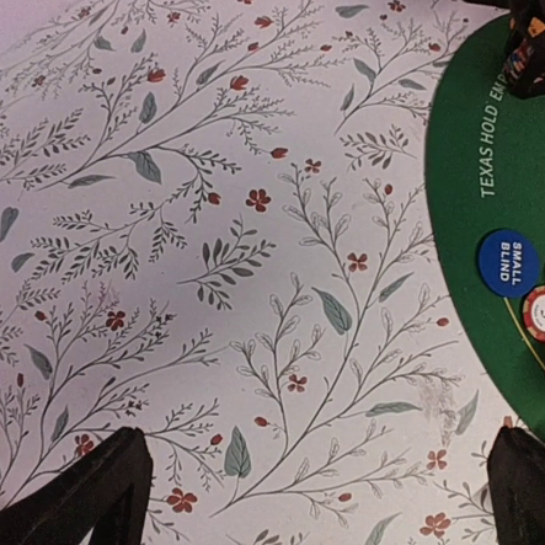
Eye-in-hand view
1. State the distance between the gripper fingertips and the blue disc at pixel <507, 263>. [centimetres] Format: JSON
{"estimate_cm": 22.2}
